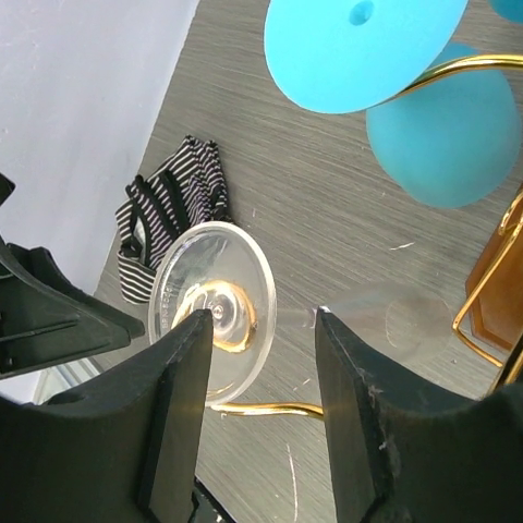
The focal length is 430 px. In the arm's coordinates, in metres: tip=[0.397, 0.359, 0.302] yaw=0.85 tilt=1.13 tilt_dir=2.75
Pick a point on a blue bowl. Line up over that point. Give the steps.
Blue bowl: pixel (445, 141)
Going straight down, the gripper lands at: (279, 318)
Gap right in the image ≈ 0.046 m
Gap up in the image ≈ 0.087 m
Image right, in the arm's axes = (cos(yaw), sin(yaw)) = (cos(0.85), sin(0.85)) = (0.660, 0.751)
Image up, in the arm's axes = (-sin(yaw), cos(yaw)) = (-0.751, 0.660)
Move = gap right × image right + gap up × image up = 0.046 × (0.660, 0.751) + 0.087 × (-0.751, 0.660) = (-0.035, 0.092) m
New position = tip + move = (0.397, 0.359) + (-0.035, 0.092) = (0.362, 0.451) m
Distance to move = √((-0.035)² + 0.092²) = 0.098 m
Already lined up (within 0.02 m)? 0.098 ≥ 0.02, so no
